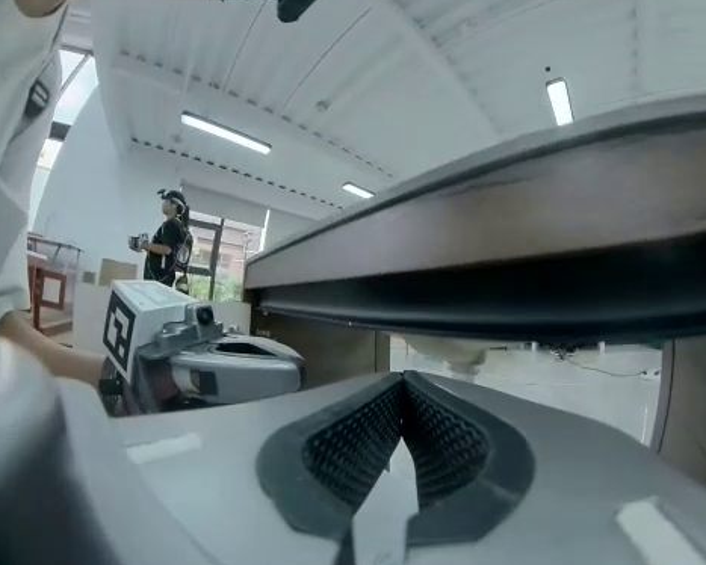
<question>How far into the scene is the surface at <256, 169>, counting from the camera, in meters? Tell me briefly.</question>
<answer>Maybe 3.89 meters.</answer>
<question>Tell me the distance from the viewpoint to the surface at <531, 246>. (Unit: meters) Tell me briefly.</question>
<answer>The camera is 0.09 meters from the surface at <531, 246>.</answer>
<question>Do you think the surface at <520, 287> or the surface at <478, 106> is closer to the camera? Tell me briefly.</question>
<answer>That would be the surface at <520, 287>.</answer>
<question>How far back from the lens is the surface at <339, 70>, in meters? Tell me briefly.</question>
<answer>I'd estimate 1.78 meters.</answer>
